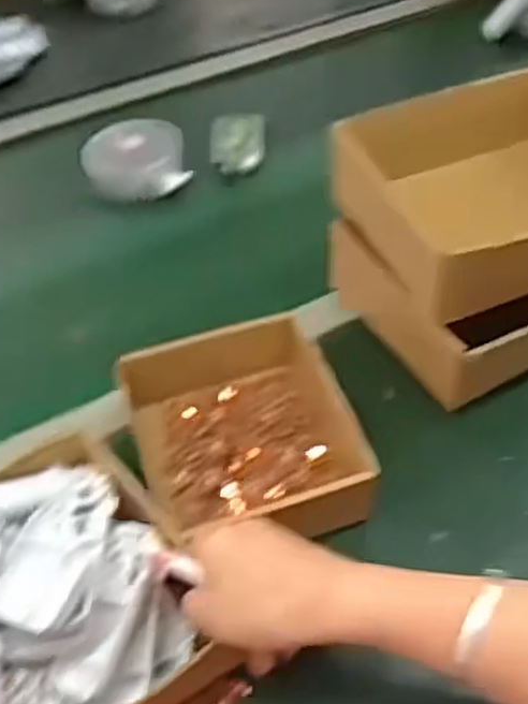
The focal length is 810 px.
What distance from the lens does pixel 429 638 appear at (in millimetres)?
374

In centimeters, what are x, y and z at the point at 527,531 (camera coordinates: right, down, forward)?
(18.2, 12.5, 53.0)

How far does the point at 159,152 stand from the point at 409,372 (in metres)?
0.340

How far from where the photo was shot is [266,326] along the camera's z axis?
612 millimetres

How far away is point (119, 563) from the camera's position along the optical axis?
468 millimetres

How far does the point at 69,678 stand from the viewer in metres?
0.442

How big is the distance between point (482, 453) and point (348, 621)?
0.235m

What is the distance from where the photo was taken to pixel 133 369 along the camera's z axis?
22.91 inches

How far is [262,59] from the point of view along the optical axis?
3.589 feet

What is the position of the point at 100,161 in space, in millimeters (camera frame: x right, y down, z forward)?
(-150, -176, 807)

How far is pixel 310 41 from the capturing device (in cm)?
110.3

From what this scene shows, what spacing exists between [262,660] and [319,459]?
0.560 ft

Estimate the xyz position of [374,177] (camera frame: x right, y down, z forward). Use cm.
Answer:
(8.3, -12.6, 60.0)

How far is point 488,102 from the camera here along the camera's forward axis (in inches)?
25.77

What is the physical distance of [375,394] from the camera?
0.616 metres
